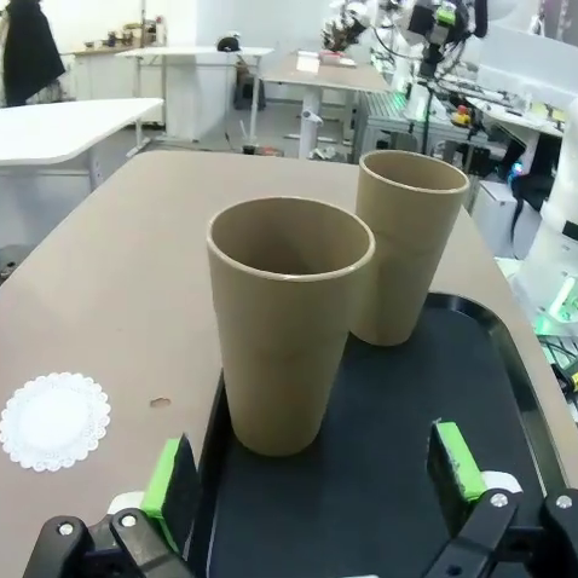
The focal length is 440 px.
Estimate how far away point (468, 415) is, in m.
0.335
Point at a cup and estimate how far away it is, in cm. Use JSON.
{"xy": [289, 259], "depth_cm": 26.8}
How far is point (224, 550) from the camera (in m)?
0.227
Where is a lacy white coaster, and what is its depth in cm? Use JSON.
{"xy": [56, 417], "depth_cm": 28.4}
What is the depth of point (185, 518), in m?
0.111
